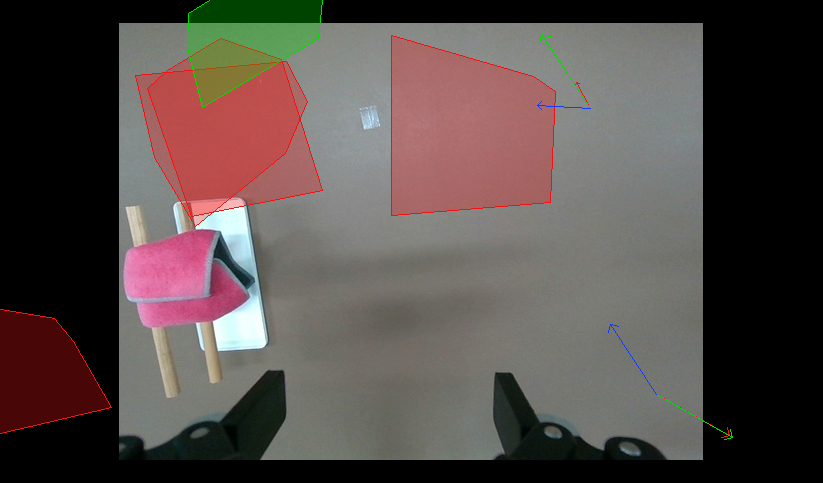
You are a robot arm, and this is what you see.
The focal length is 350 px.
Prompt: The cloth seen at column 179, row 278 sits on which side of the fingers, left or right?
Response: Left.

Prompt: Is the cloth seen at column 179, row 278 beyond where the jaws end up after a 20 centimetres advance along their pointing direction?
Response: Yes.

